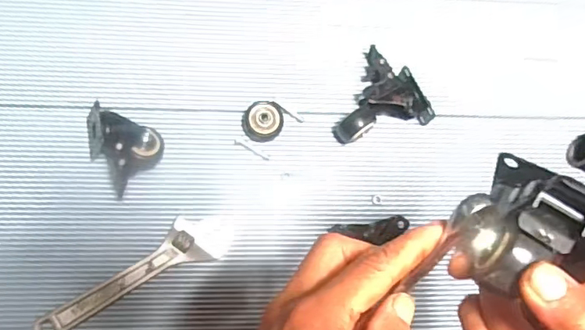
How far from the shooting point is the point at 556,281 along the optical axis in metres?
0.223

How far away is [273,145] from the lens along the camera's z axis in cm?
53.6

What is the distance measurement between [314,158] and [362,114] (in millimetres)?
65

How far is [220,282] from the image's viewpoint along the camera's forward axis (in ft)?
1.647

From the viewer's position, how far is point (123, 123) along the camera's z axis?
0.479m

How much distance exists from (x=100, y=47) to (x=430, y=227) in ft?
1.787

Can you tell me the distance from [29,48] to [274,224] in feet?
1.196

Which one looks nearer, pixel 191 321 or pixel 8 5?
pixel 191 321

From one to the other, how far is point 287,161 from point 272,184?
0.100 ft

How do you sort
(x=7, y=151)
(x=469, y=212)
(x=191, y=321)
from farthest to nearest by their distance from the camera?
(x=7, y=151) > (x=191, y=321) > (x=469, y=212)

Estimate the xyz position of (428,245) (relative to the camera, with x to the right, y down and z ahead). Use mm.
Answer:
(66, 40, 254)

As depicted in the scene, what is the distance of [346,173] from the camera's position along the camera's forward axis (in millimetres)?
540

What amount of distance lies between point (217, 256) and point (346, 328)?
0.283 meters

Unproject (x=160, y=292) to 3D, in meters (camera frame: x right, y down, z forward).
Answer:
(-0.126, 0.123, 0.494)

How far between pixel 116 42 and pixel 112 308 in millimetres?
352

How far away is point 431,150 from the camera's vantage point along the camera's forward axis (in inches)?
21.09

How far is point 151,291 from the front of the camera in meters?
0.491

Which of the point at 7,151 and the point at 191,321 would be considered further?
the point at 7,151

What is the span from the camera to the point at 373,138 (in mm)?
550

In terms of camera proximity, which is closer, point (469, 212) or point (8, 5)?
point (469, 212)

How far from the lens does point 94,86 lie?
0.665m

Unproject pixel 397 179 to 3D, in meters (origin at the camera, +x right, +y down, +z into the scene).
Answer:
(0.106, 0.016, 0.534)

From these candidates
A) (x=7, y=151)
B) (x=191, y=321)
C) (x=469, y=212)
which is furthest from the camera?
(x=7, y=151)
